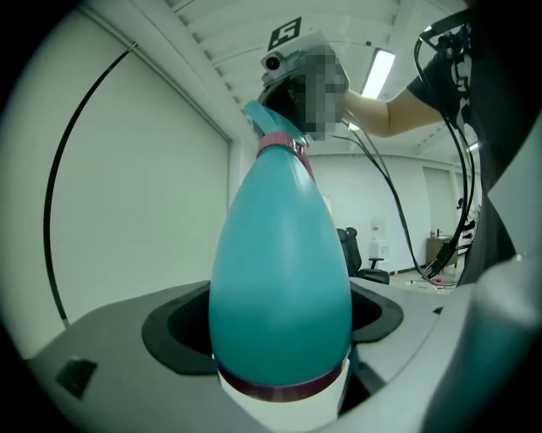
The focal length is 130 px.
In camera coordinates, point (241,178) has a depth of 194 centimetres.
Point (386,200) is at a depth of 220 centimetres.
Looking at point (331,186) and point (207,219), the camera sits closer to point (207,219).
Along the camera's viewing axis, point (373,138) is 206 centimetres out.
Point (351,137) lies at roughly 217 centimetres from the camera.
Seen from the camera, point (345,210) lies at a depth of 236 centimetres.
